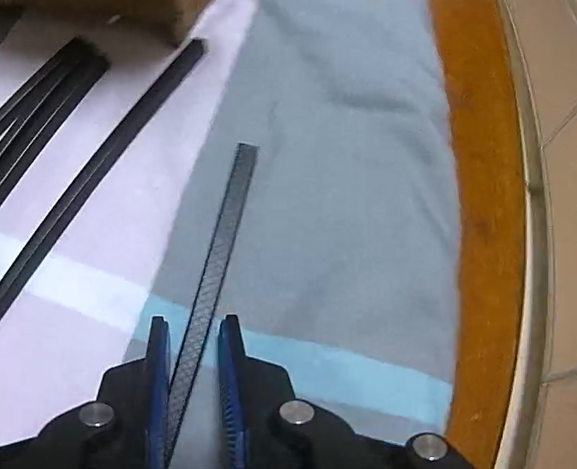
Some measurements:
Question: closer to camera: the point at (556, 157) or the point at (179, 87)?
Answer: The point at (179, 87).

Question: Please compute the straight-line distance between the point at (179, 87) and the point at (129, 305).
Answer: 0.089 m.

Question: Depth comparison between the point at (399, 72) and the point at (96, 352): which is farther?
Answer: The point at (399, 72).

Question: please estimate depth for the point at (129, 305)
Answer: 0.124 m.

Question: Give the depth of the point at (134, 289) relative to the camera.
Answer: 0.126 m.

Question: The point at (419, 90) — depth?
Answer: 0.165 m.

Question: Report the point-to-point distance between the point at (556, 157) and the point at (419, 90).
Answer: 0.618 m.

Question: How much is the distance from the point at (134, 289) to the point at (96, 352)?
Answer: 0.023 m.

